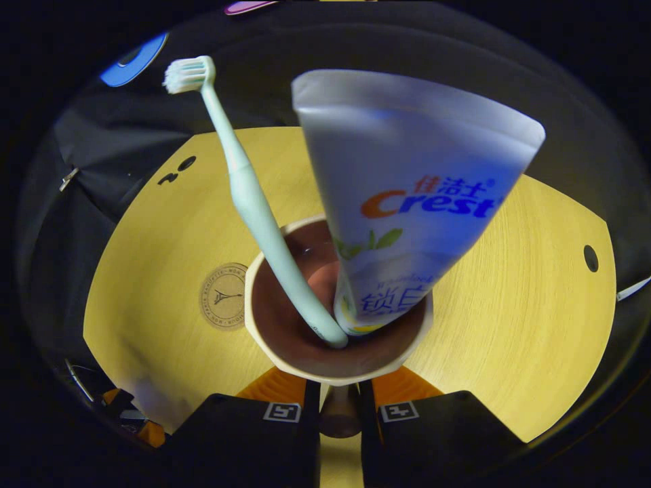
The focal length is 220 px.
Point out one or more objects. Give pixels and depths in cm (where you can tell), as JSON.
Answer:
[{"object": "round cork coaster", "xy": [225, 296], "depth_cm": 23.2}, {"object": "cup", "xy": [287, 325]}, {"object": "toothpaste", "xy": [409, 183]}, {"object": "toothbrush", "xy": [247, 190]}]

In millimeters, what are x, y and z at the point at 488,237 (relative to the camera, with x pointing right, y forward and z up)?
(193, 207, 10)

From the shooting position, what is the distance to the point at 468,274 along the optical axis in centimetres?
19.3

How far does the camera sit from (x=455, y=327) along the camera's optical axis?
6.74 inches

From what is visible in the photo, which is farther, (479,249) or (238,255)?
(238,255)

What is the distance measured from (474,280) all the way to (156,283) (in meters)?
0.433

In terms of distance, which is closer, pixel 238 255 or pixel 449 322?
pixel 449 322

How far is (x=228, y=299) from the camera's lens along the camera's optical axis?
0.751ft

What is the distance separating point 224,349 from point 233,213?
207 mm

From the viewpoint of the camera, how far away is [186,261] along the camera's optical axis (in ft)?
0.882

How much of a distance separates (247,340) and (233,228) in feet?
0.541

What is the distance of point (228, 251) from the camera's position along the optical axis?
0.857ft

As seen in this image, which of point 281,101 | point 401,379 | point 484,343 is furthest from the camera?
point 281,101

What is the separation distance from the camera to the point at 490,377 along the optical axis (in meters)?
0.132

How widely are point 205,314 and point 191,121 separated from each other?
53.2 centimetres

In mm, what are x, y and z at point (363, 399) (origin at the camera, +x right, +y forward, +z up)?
(15, 71, -77)

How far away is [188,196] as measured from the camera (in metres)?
0.344

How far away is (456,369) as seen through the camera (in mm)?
149
